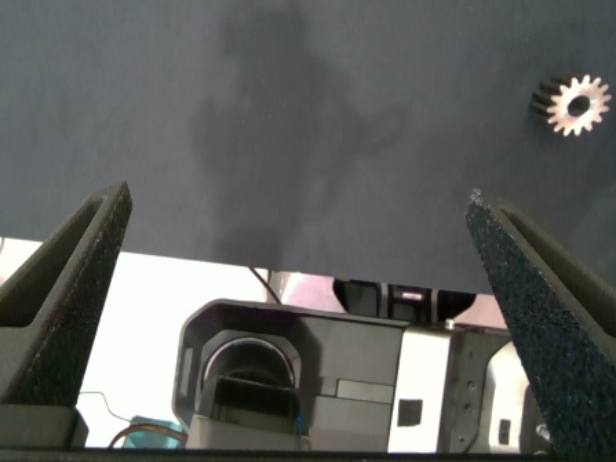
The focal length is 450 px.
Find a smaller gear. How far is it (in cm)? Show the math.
Location: (569, 98)
Opposite edges: (569, 78), (575, 134)
Size in pixels = sqrt((575 - 569)^2 + (134 - 78)^2) = 56 px
Actual size ≈ 4.0 cm
Depth = focal length * actual size / size in pixels = 450 * 4.0 / 56 = 32.1 cm
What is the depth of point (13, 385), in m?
0.07
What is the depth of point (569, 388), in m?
0.08
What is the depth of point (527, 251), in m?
0.10
